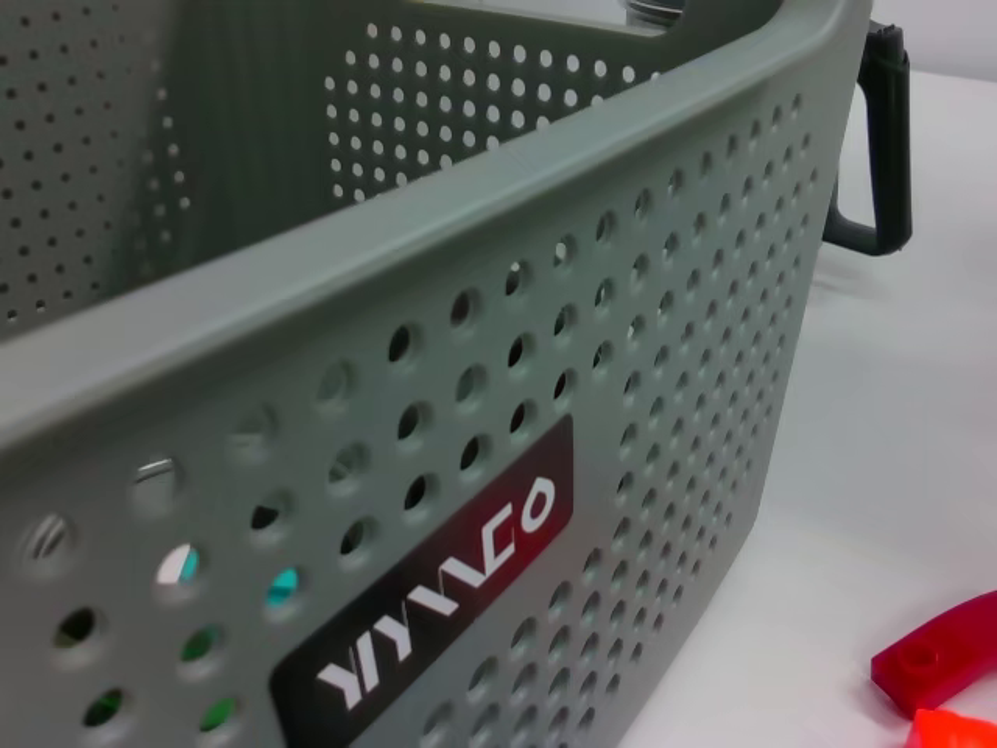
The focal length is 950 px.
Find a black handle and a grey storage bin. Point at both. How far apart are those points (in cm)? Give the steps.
Black handle: at (884, 74), depth ~ 37.1 cm
Grey storage bin: at (257, 444), depth ~ 9.0 cm
Gap across the image ~ 21.5 cm
Depth gap = 37.1 - 9.0 = 28.1 cm
Distance = sqrt(gap across the image**2 + depth gap**2) = sqrt(21.5**2 + 28.1**2) = 35.4 cm
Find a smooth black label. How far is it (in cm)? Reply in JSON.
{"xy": [359, 663], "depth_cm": 11.5}
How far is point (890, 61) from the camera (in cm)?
36.9
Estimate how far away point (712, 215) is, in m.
0.161
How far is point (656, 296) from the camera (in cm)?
15.1
